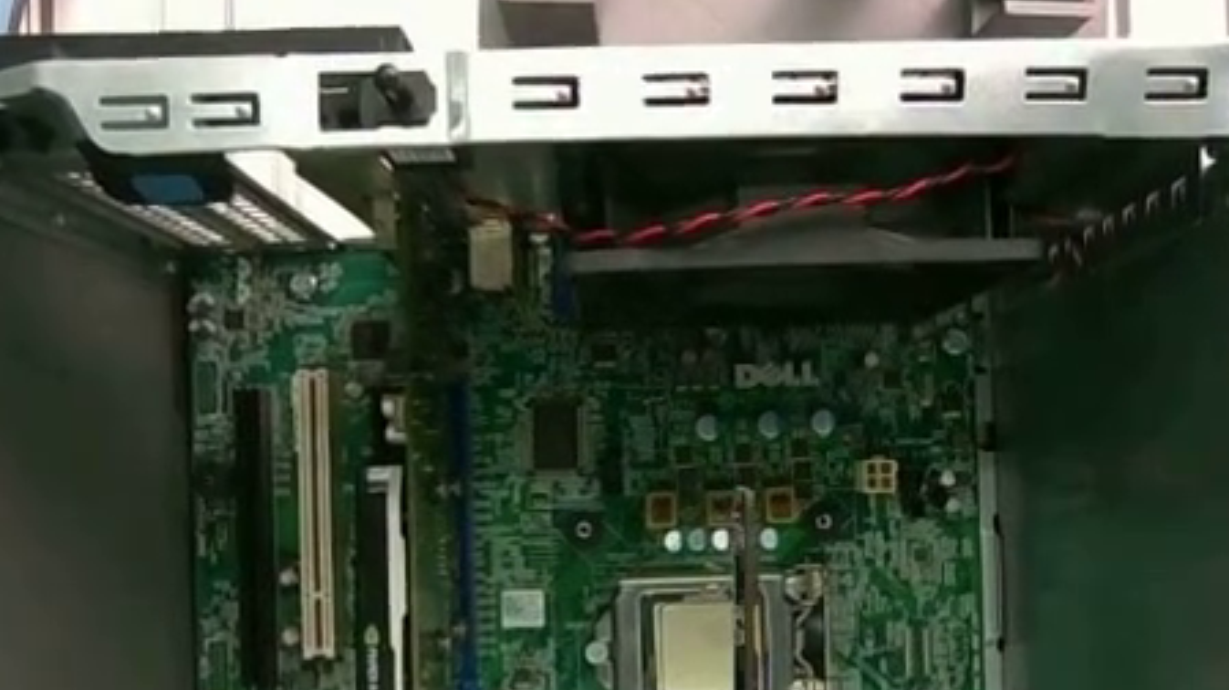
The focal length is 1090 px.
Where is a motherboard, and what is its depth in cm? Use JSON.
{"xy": [461, 524], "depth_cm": 31.9}
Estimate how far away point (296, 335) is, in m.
0.335
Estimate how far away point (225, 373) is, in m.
0.333
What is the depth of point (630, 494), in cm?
33.9
